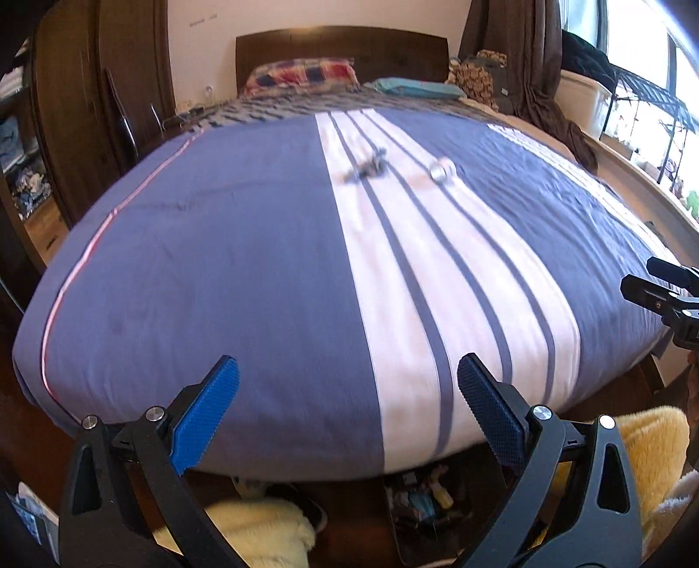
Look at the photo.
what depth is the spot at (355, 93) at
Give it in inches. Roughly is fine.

about 46 in

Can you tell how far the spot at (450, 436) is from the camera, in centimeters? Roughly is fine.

about 17 cm

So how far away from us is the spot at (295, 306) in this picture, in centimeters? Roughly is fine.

about 20 cm

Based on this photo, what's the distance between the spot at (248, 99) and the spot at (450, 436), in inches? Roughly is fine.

about 64 in

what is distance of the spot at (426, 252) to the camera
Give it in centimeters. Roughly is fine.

about 25 cm

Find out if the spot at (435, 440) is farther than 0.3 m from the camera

no

